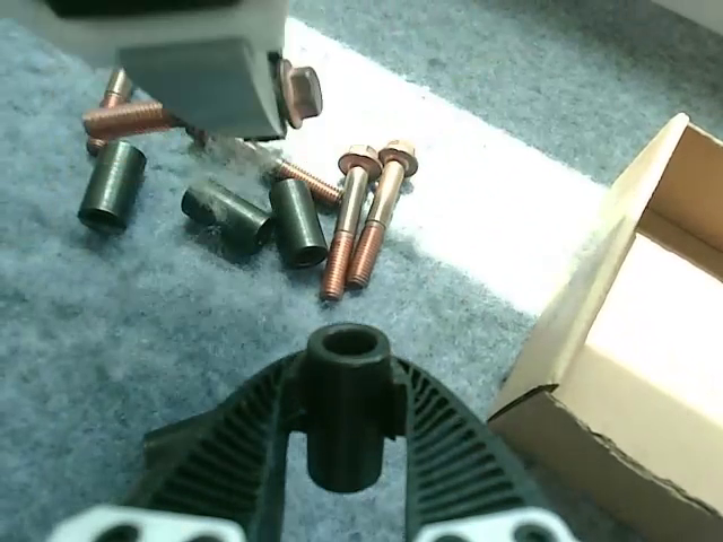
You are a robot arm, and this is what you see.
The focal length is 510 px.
grip width for the black sleeve	2 cm
real length of the black sleeve	4 cm
the black sleeve depth	11 cm
